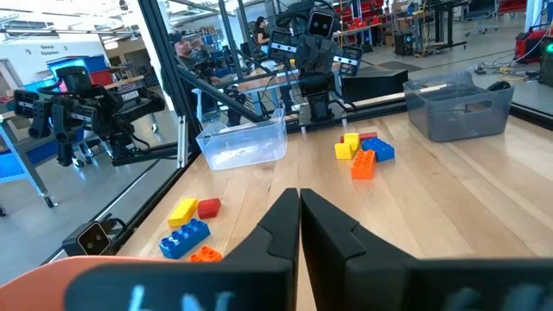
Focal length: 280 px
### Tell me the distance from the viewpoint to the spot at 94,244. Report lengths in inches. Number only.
15.6

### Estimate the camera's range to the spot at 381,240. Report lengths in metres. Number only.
0.067

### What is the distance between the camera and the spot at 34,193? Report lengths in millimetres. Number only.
3363

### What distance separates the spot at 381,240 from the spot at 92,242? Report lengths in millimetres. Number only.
450

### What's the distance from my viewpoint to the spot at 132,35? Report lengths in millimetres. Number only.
4514

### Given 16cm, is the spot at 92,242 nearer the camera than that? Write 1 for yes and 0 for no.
0

